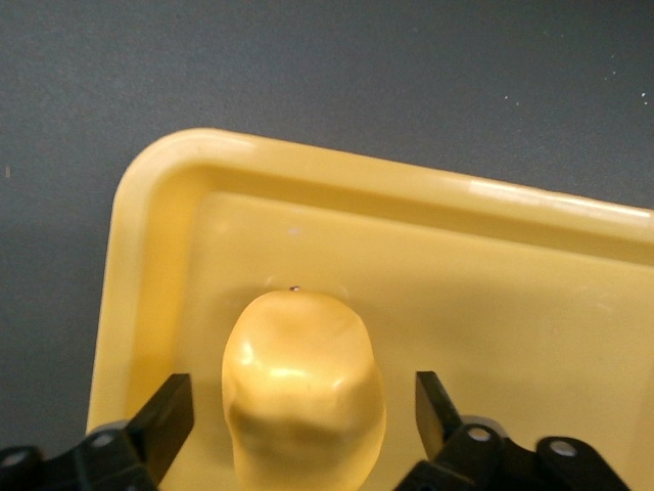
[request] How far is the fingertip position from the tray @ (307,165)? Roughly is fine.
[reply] ~99 mm
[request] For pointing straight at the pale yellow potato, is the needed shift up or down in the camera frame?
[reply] up
